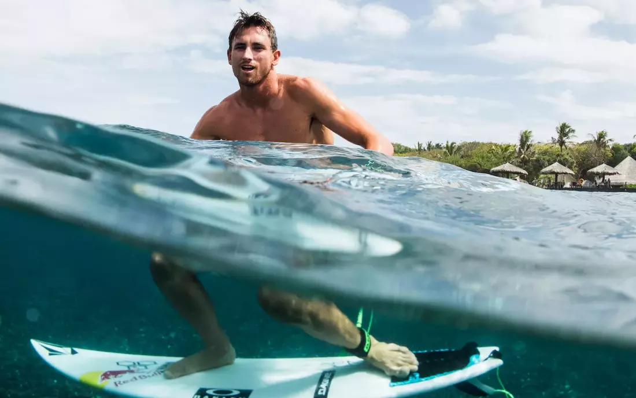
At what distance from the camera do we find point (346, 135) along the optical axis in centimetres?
365

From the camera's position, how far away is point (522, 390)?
162 inches

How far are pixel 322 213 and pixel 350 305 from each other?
0.58 m

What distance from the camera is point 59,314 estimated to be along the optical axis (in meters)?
4.18

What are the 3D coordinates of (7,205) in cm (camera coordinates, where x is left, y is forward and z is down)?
(175, 253, 3)

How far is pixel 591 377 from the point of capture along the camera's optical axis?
12.0 ft

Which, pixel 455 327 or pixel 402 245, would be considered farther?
pixel 455 327

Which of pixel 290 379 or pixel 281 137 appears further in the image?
pixel 281 137

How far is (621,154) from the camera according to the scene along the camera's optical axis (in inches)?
2146

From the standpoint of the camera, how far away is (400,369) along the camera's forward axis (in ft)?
9.20

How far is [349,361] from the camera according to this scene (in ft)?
9.95

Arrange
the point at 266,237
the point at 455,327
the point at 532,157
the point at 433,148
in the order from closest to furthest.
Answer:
the point at 266,237
the point at 455,327
the point at 532,157
the point at 433,148

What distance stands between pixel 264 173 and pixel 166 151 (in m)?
0.49

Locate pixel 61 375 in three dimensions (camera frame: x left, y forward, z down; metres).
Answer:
(1.83, 3.20, 1.26)

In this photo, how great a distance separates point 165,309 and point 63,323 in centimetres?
103

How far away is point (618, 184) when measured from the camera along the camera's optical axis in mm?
38688

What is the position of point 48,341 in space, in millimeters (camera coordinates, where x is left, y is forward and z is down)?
(2349, 3912, 1244)

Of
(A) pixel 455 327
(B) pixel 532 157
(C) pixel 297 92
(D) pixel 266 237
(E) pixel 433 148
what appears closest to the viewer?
(D) pixel 266 237

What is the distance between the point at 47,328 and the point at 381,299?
3.44 meters

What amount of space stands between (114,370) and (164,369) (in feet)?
1.10

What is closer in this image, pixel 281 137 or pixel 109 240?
pixel 109 240

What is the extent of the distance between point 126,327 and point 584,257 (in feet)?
12.3

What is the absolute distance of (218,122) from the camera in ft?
12.3
